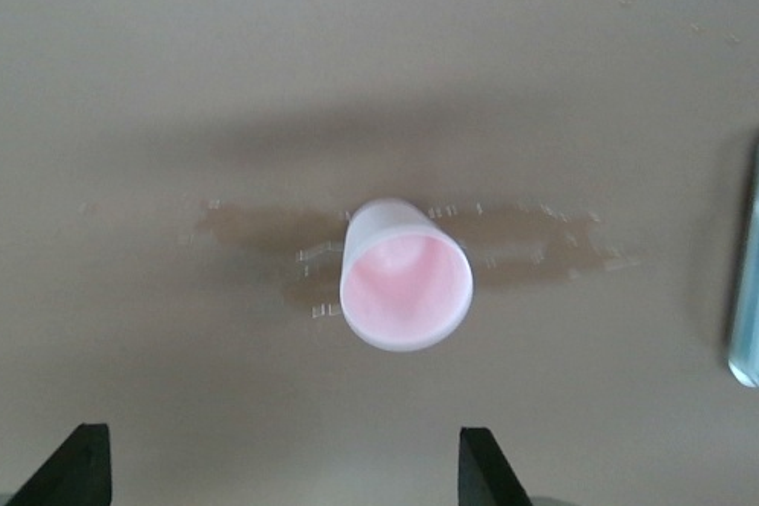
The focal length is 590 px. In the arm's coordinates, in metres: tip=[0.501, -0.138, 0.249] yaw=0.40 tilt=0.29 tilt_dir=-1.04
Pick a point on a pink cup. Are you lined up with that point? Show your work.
Pink cup: at (416, 264)
Going straight down, the gripper lands at: (293, 171)
Offset right in the image ≈ 0.082 m
Offset up in the image ≈ -0.062 m
Image right, in the arm's axes = (cos(yaw), sin(yaw)) = (cos(0.40), sin(0.40)) = (0.921, 0.389)
Image up, in the arm's axes = (-sin(yaw), cos(yaw)) = (-0.389, 0.921)
Move = offset right · image right + offset up · image up = 0.082 · (0.921, 0.389) + (-0.062) · (-0.389, 0.921) = (0.100, -0.025) m
New position = tip + move = (0.501, -0.138) + (0.100, -0.025) = (0.601, -0.163) m
Distance to move = √(0.100² + (-0.025)²) = 0.103 m
Lined up (within 0.02 m)? 0.103 ≥ 0.02, so no
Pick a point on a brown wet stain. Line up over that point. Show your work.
Brown wet stain: at (518, 244)
Going straight down, the gripper lands at: (293, 171)
Offset right in the image ≈ 0.160 m
Offset up in the image ≈ -0.060 m
Image right, in the arm's axes = (cos(yaw), sin(yaw)) = (cos(0.40), sin(0.40)) = (0.921, 0.389)
Image up, in the arm's axes = (-sin(yaw), cos(yaw)) = (-0.389, 0.921)
Move = offset right · image right + offset up · image up = 0.160 · (0.921, 0.389) + (-0.060) · (-0.389, 0.921) = (0.171, 0.007) m
New position = tip + move = (0.501, -0.138) + (0.171, 0.007) = (0.672, -0.131) m
Distance to move = √(0.171² + 0.007²) = 0.171 m
Lined up before moving (within 0.02 m)? 0.171 ≥ 0.02, so no
